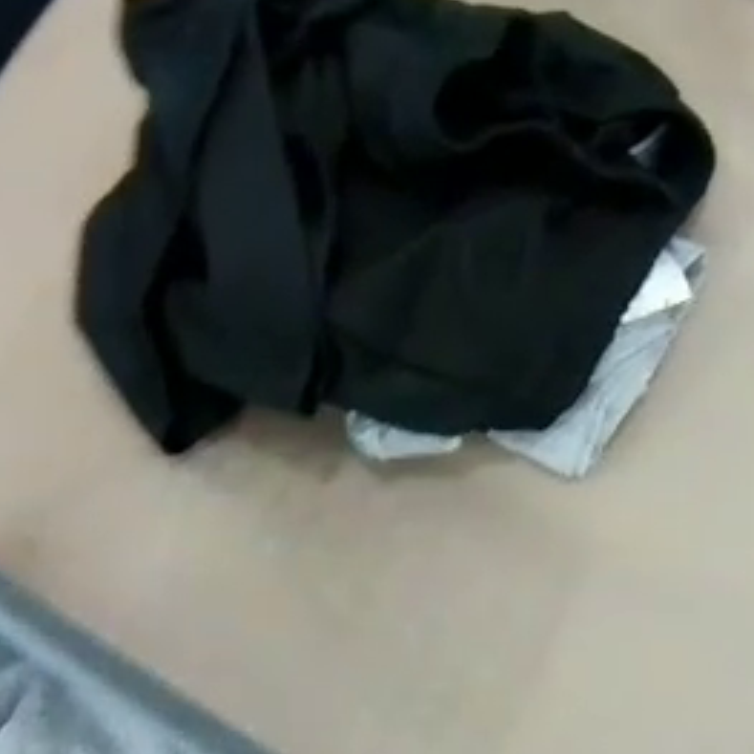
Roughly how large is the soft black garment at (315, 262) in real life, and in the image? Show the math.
True size ≈ 21.6 cm
Opposite edges: (219, 427), (466, 7)
Apparent size = √((466 - 219)² + (427 - 7)²) = 487 px
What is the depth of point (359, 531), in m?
0.447
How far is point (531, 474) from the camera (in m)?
0.443
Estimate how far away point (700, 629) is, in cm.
41.7
